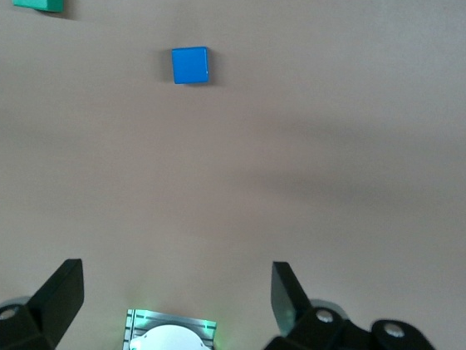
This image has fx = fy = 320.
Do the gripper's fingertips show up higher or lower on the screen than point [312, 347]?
The gripper's fingertips are higher in the image.
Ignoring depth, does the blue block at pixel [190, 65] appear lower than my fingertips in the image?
No.
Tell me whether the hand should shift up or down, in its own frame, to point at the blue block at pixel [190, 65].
You'd move up.
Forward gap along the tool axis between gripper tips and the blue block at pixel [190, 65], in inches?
Something like 12.5 inches.
